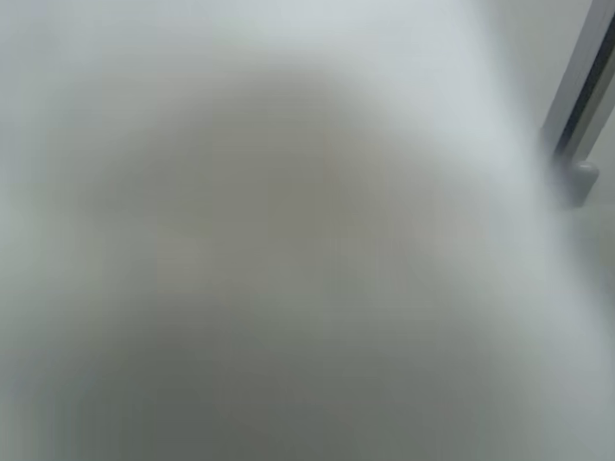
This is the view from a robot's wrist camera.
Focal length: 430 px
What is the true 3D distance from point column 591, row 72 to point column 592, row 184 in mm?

175 mm

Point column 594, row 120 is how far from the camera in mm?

653 mm

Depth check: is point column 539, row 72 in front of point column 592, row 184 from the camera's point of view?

Yes

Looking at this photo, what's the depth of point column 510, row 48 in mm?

597 mm

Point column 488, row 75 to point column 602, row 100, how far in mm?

151 mm

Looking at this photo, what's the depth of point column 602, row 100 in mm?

633 mm

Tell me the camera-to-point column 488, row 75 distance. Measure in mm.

620 mm

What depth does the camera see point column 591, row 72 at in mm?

614 mm

